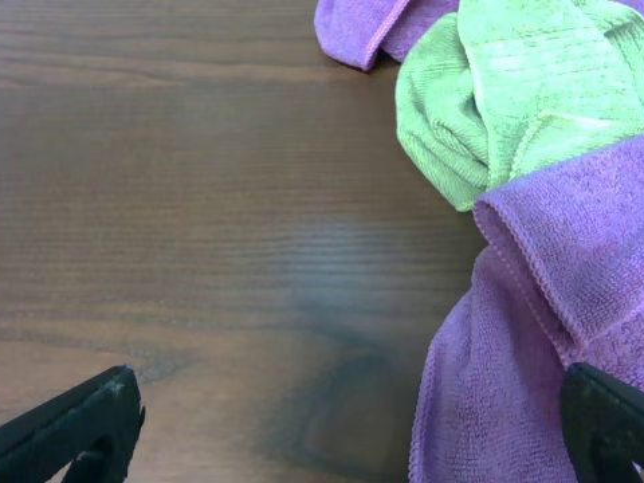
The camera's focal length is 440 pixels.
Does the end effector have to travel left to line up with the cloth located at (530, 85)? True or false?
False
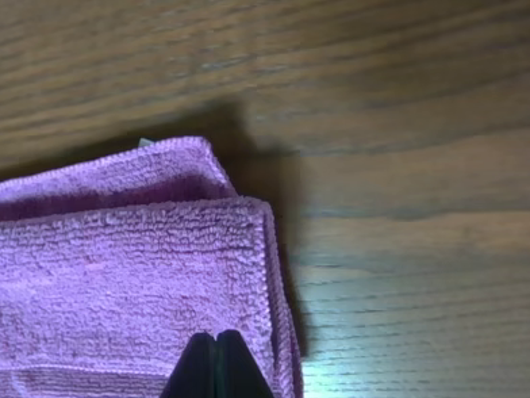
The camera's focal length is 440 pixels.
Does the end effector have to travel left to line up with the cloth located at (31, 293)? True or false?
True
